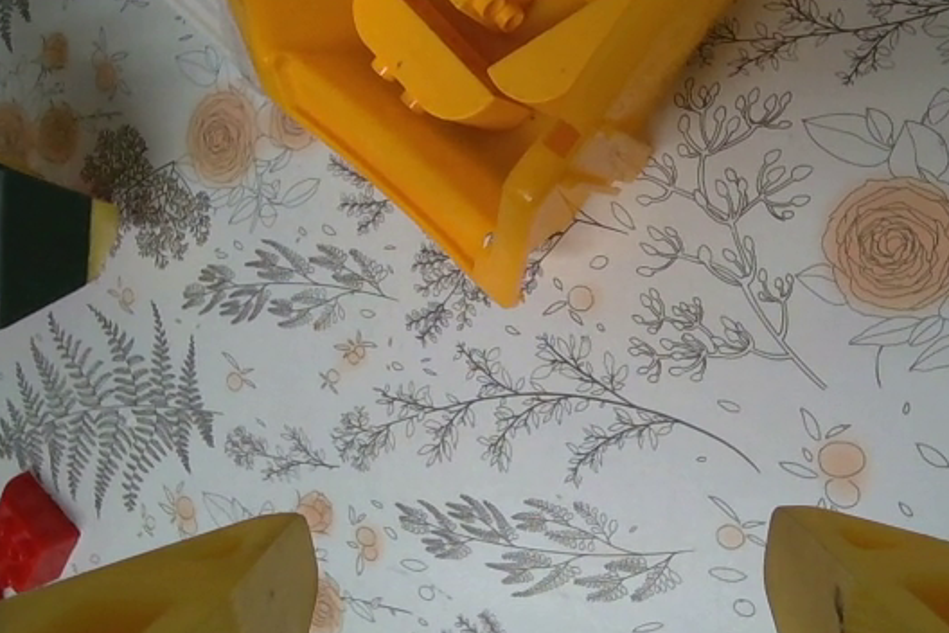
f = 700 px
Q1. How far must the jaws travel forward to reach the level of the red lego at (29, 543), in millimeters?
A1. 175mm

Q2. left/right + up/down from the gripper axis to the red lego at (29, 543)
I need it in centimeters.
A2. left by 23.7cm, down by 18.2cm

